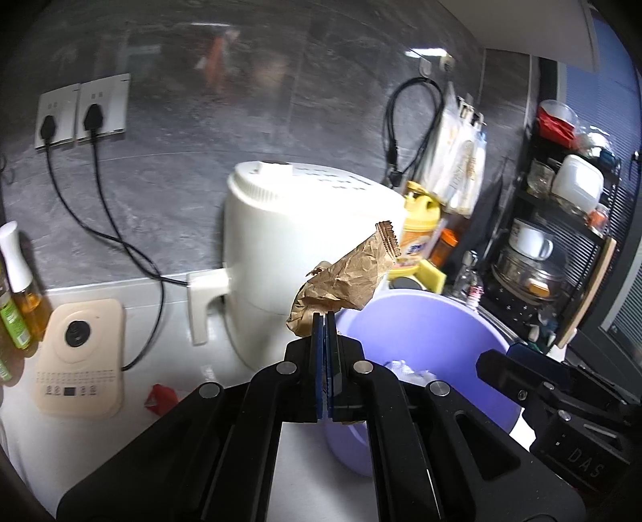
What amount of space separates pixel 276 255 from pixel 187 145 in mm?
242

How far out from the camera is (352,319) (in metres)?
0.212

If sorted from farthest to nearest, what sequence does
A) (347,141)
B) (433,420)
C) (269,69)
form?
(347,141) > (269,69) > (433,420)

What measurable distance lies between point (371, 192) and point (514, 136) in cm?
61.4

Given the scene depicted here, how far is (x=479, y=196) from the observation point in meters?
0.598

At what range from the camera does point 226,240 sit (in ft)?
0.952

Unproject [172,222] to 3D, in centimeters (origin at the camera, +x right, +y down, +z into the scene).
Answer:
(-23.9, -5.8, 34.6)

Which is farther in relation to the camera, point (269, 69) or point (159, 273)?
point (159, 273)

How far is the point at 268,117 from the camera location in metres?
0.341

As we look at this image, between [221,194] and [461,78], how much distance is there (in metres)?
0.696

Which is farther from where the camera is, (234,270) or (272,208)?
(234,270)

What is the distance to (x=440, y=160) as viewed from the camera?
49.3 centimetres

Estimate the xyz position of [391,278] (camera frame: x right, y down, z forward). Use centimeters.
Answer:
(17.7, 5.0, 59.0)

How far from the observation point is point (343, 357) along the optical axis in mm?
87

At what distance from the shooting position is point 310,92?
0.347 meters

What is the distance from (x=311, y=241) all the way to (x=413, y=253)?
43.5 cm

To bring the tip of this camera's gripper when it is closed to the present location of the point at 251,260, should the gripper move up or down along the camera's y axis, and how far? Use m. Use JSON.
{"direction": "up", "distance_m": 0.032}

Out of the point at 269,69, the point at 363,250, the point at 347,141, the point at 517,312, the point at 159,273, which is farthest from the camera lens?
the point at 517,312

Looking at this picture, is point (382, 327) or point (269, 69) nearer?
point (382, 327)

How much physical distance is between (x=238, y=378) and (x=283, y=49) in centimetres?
50.1

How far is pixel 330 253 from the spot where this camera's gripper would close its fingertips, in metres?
0.103

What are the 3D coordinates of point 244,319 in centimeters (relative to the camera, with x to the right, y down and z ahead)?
(-8.9, 7.3, 27.5)

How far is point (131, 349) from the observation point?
27.9 centimetres

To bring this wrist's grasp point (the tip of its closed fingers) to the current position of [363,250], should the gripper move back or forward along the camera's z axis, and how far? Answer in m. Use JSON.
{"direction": "back", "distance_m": 0.019}

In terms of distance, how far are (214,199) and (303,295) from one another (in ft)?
1.023

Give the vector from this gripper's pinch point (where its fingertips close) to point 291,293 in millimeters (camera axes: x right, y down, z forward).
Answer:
(-27, -1, 105)

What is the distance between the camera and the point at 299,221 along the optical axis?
20.2 centimetres
